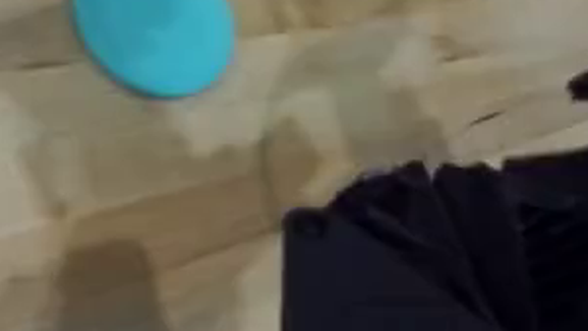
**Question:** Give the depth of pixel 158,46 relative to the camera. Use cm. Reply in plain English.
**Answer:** Looks like 45.4 cm.

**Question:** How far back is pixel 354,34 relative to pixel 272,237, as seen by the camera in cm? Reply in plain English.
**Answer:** Depth difference is 9.9 cm.

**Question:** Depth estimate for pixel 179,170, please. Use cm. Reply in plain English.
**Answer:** 44.8 cm or so.

